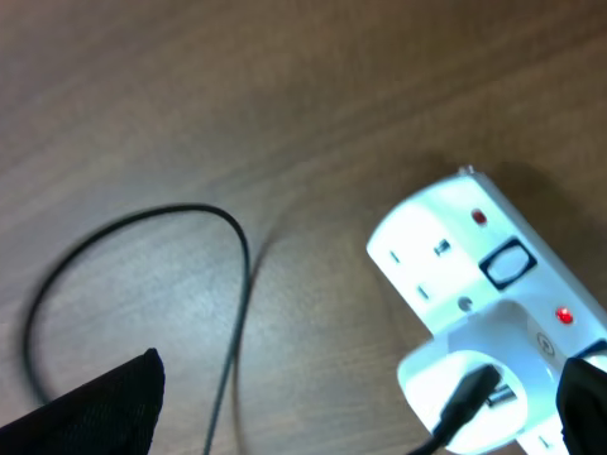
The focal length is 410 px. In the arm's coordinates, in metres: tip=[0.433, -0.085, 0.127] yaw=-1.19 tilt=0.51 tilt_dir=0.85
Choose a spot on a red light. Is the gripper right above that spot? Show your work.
Red light: at (563, 314)
Where the gripper would land: (417, 300)
Gap right in the image ≈ 0.067 m
Gap up in the image ≈ -0.003 m
Image right, in the arm's axes = (cos(yaw), sin(yaw)) = (cos(-1.19), sin(-1.19)) = (0.372, -0.928)
Image up, in the arm's axes = (-sin(yaw), cos(yaw)) = (0.928, 0.372)
Move = gap right × image right + gap up × image up = 0.067 × (0.372, -0.928) + (-0.003) × (0.928, 0.372) = (0.022, -0.063) m
Goal = tip + move = (0.433, -0.085) + (0.022, -0.063) = (0.455, -0.148) m
Length of the move = √(0.022² + (-0.063)²) = 0.067 m
Lined up (within 0.02 m)? 0.067 ≥ 0.02, so no
